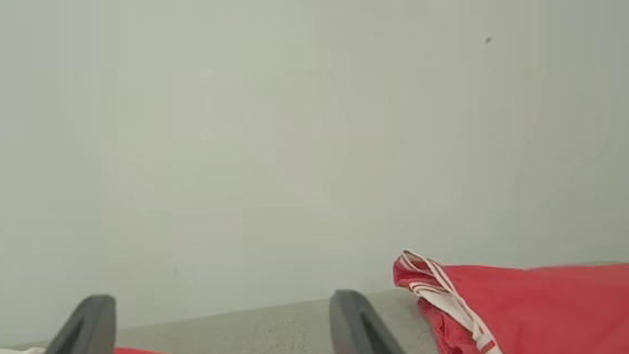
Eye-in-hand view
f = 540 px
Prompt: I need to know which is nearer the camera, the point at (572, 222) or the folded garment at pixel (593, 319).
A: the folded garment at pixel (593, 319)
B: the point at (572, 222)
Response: A

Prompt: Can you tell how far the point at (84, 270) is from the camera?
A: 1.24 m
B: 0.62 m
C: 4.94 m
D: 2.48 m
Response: B

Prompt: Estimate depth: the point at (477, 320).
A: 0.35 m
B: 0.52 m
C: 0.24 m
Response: A

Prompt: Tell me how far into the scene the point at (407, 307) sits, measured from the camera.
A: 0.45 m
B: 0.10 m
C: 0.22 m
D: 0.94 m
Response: A

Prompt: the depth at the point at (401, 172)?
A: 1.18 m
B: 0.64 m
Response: B

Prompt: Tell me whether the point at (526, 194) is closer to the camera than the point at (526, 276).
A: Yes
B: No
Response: B

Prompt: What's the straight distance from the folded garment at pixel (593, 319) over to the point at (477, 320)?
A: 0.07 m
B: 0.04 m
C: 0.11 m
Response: A

